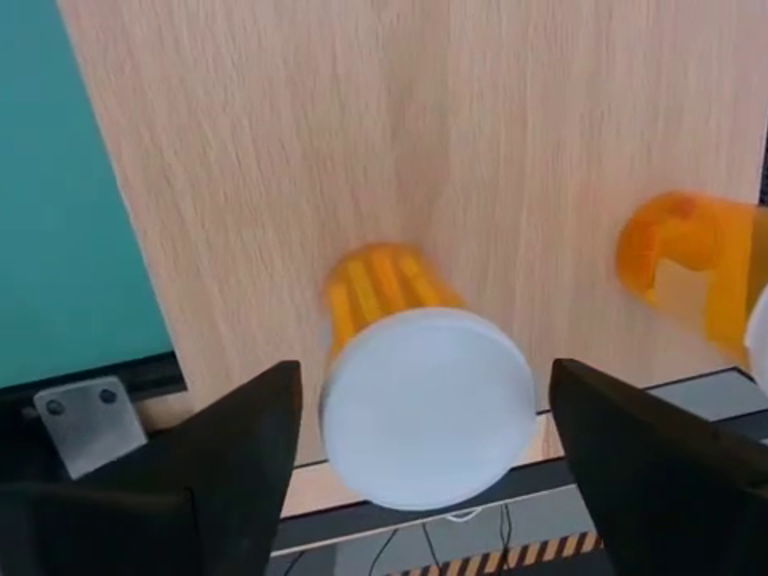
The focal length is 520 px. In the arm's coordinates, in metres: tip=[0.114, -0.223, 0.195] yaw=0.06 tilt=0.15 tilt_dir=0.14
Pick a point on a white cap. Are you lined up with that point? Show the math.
White cap: pixel (428, 407)
Spot straight below the gripper: (425, 378)
Error right in the picture: about -0.003 m
Error up in the picture: about 0.000 m
Picture right, in the arm's axes = (cos(yaw), sin(yaw)) = (cos(0.06), sin(0.06)) = (0.998, 0.060)
Picture up, in the arm's axes = (-sin(yaw), cos(yaw)) = (-0.060, 0.998)
Move = error right * picture right + error up * picture up = -0.003 * (0.998, 0.060) + 0.000 * (-0.060, 0.998) = (-0.003, 0.000) m
New position = tip + move = (0.114, -0.223) + (-0.003, 0.000) = (0.111, -0.223) m
Distance to move = sqrt((-0.003)^2 + 0.000^2) = 0.003 m
Lined up (within 0.02 m)? 0.003 < 0.02, so yes
